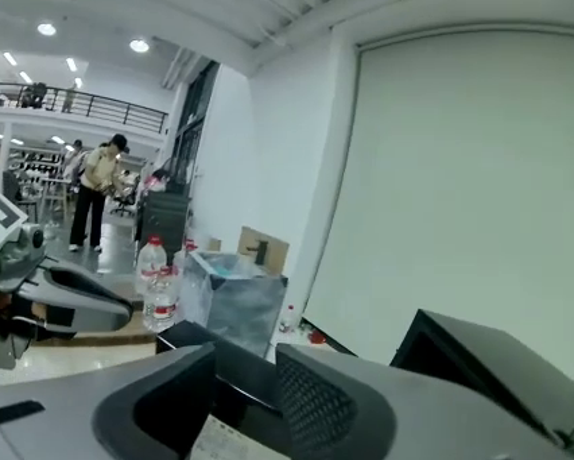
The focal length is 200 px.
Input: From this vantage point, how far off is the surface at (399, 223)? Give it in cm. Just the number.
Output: 109.4
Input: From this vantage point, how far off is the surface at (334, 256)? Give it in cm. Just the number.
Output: 135.1
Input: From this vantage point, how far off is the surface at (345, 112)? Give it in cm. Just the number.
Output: 134.3
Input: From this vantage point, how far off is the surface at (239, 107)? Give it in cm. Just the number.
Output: 211.7
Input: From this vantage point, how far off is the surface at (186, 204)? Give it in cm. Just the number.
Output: 214.3
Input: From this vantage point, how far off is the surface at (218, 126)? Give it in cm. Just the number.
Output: 246.5
